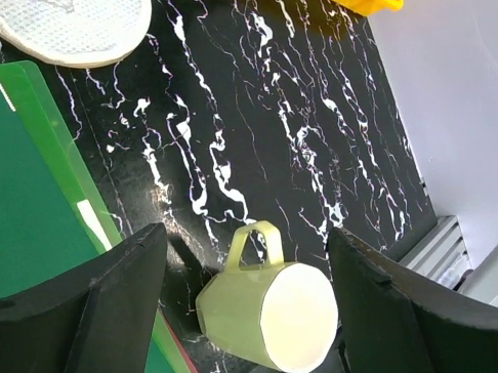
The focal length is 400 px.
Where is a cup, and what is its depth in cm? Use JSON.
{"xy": [268, 313], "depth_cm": 28.9}
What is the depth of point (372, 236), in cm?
58.3
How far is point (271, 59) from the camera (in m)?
0.499
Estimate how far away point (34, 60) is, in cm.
31.9
